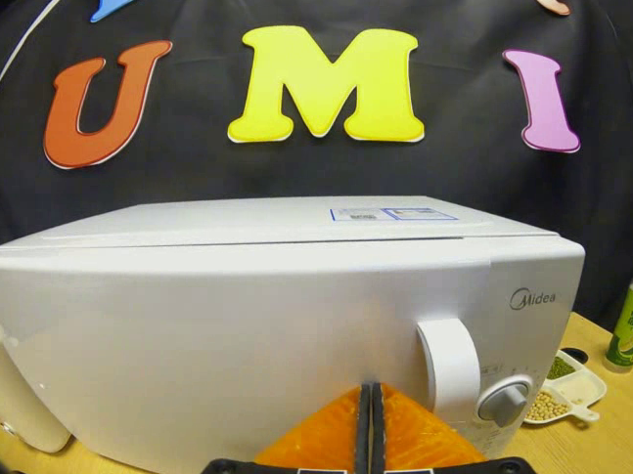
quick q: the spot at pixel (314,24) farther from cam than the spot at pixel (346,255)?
Yes
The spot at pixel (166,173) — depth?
48.9 cm
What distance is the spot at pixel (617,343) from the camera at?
25.0 cm
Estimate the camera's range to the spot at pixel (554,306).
12.4 cm
